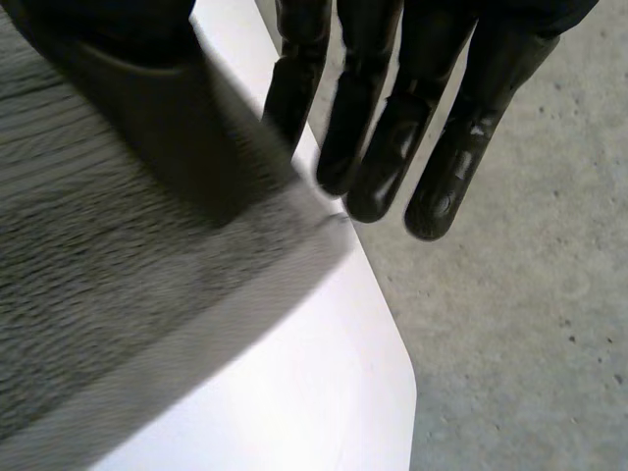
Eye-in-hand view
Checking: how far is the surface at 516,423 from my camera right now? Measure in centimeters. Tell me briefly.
About 54 centimetres from the camera.
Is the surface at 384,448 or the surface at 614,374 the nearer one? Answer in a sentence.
I'd say the surface at 384,448.
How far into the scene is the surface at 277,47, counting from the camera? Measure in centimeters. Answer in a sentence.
Its depth is about 51 centimetres.
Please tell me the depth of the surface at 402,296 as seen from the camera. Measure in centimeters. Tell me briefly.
Somewhere near 55 centimetres.
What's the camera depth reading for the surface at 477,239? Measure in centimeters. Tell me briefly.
About 50 centimetres.
